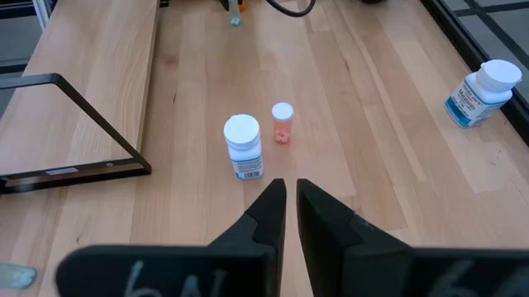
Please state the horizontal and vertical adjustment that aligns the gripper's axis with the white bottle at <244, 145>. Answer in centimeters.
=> Left 3.2 cm, down 4.3 cm
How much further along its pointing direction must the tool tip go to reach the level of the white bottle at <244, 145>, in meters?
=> Approx. 0.170 m
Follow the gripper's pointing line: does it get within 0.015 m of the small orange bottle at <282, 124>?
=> No
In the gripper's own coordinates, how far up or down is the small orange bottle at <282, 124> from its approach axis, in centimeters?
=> Down 3.5 cm
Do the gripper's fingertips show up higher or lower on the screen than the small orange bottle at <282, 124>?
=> Lower
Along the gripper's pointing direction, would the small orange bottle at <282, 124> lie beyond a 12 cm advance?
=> Yes
